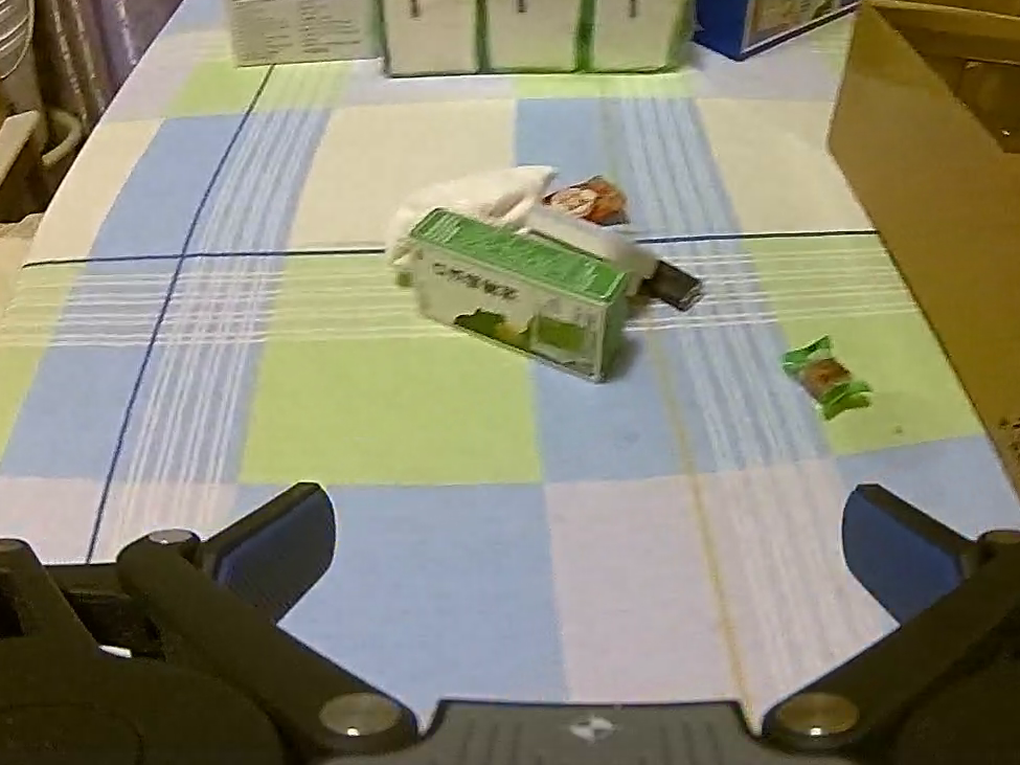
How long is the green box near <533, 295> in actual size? My estimate is 11.7 cm.
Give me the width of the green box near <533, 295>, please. My estimate is 6.0 cm.
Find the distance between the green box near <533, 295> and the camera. I'd estimate 38.6 cm.
